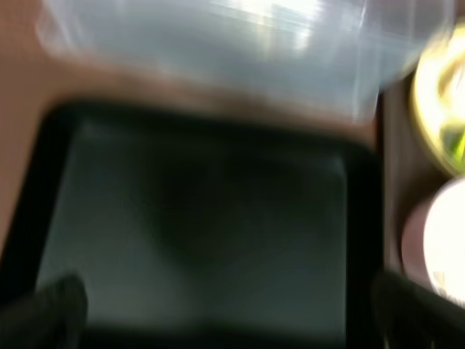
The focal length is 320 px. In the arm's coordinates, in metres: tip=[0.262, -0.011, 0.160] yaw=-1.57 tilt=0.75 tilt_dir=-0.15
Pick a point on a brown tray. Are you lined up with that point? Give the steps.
Brown tray: pixel (416, 178)
Spot straight below the gripper: (195, 273)
Offset right in the picture ≈ 0.205 m
Offset up in the picture ≈ 0.088 m
Picture right, in the arm's axes = (cos(yaw), sin(yaw)) = (cos(-1.57), sin(-1.57)) = (0.001, -1.000)
Picture up, in the arm's axes = (-sin(yaw), cos(yaw)) = (1.000, 0.001)
Move = offset right · picture right + offset up · picture up = 0.205 · (0.001, -1.000) + 0.088 · (1.000, 0.001) = (0.088, -0.205) m
Target = tip + move = (0.262, -0.011) + (0.088, -0.205) = (0.350, -0.216) m
Length of the move = √(0.088² + (-0.205)²) = 0.223 m
Lined up (within 0.02 m)? 0.223 ≥ 0.02, so no
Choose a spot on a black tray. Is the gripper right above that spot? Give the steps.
Black tray: pixel (207, 217)
Spot straight below the gripper: (195, 273)
Offset right in the picture ≈ 0.008 m
Offset up in the picture ≈ 0.046 m
Picture right, in the arm's axes = (cos(yaw), sin(yaw)) = (cos(-1.57), sin(-1.57)) = (0.001, -1.000)
Picture up, in the arm's axes = (-sin(yaw), cos(yaw)) = (1.000, 0.001)
Move = offset right · picture right + offset up · picture up = 0.008 · (0.001, -1.000) + 0.046 · (1.000, 0.001) = (0.046, -0.008) m
Target = tip + move = (0.262, -0.011) + (0.046, -0.008) = (0.308, -0.019) m
Length of the move = √(0.046² + (-0.008)²) = 0.047 m
Lined up (within 0.02 m)? 0.047 ≥ 0.02, so no
